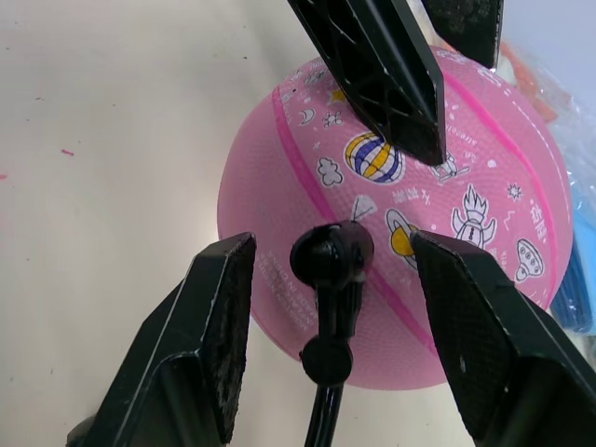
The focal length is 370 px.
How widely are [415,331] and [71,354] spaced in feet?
0.527

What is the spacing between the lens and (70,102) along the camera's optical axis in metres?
0.219

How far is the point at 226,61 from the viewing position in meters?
0.302

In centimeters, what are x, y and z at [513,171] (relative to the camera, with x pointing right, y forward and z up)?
(7.0, 11.5, 1.7)

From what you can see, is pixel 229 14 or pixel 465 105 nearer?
pixel 465 105

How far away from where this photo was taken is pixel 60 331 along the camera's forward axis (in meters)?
0.174

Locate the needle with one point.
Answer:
(331,257)

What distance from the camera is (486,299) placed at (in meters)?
0.065

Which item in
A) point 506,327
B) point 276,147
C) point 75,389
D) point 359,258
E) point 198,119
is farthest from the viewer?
point 198,119

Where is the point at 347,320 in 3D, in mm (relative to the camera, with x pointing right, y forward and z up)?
(14, 99, -27)

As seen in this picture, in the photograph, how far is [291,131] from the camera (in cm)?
12.2

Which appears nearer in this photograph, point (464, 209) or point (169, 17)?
point (464, 209)

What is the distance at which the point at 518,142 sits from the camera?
0.399 ft

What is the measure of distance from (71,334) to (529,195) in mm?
206

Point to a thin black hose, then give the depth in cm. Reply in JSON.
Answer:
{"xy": [326, 410], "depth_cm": 10.2}

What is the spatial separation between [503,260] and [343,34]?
8.2 cm

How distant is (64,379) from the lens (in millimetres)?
168

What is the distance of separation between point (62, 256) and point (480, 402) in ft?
0.646

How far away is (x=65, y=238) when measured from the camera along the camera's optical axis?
19.0 cm
